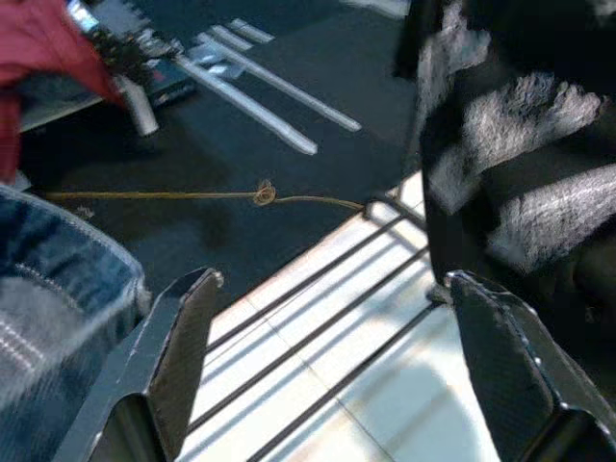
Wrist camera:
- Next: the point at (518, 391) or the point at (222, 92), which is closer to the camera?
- the point at (518, 391)
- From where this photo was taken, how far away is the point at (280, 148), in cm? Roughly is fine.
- 130 centimetres
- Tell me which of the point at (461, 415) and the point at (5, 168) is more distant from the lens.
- the point at (5, 168)
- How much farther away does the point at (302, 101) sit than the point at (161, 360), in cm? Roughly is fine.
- 141 centimetres
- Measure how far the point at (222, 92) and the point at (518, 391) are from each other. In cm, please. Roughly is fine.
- 160 centimetres
